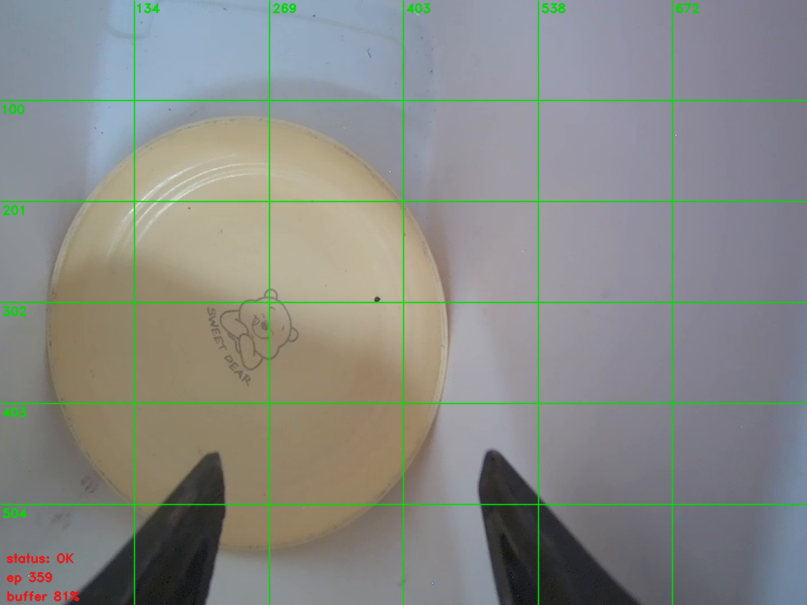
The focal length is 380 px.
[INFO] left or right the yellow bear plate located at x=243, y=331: left
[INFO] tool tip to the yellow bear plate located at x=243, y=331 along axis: 9.5 cm
